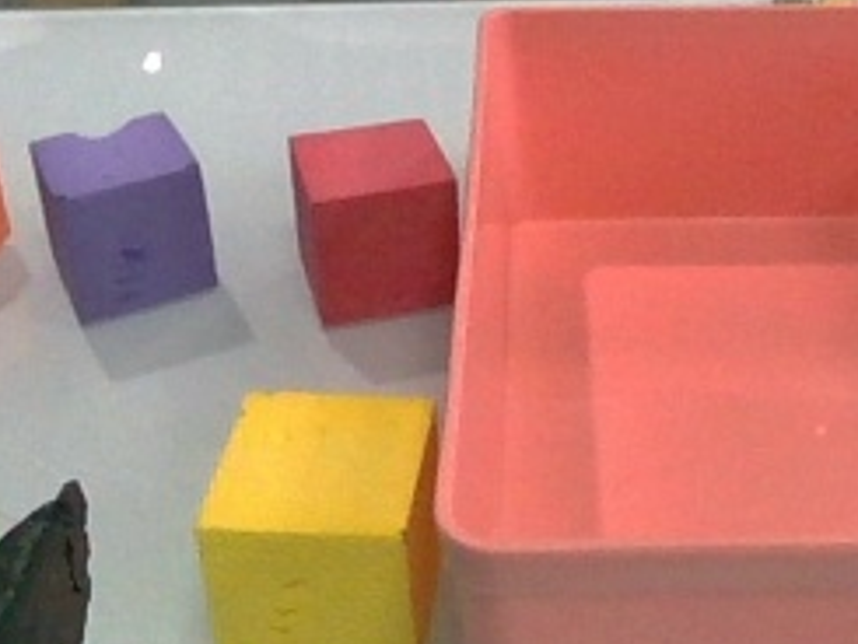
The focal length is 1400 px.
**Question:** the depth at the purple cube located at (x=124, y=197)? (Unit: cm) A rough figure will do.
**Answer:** 56

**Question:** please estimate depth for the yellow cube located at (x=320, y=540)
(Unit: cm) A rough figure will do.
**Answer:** 38

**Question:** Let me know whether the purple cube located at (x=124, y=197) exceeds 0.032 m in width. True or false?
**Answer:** true

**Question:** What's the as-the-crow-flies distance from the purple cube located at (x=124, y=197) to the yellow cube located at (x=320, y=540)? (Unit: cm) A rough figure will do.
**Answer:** 22

